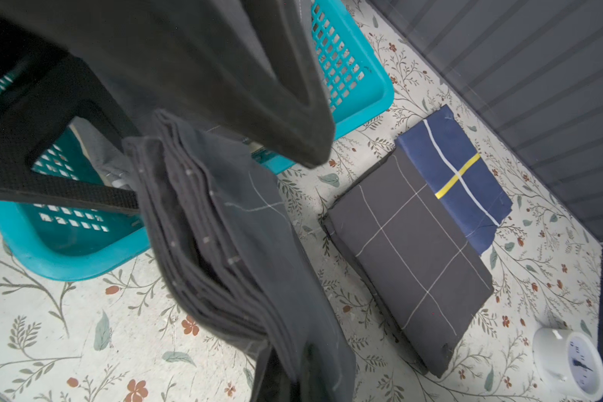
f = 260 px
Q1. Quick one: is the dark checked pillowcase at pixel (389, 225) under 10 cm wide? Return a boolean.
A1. false

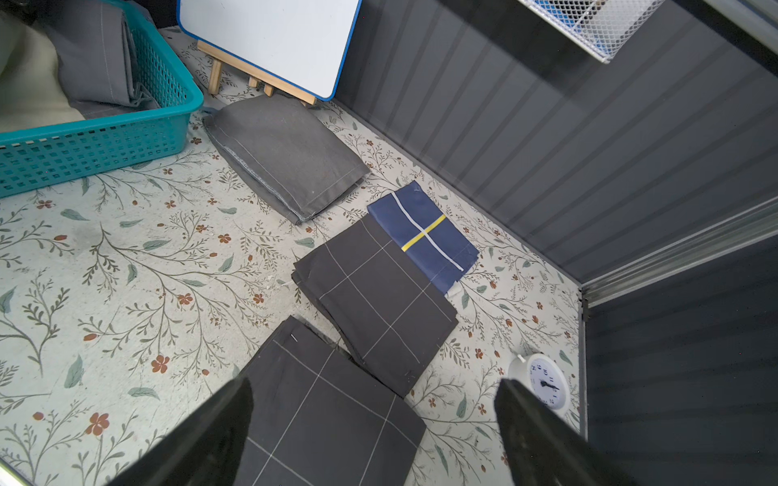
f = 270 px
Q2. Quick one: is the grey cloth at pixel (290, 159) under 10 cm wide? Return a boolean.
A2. false

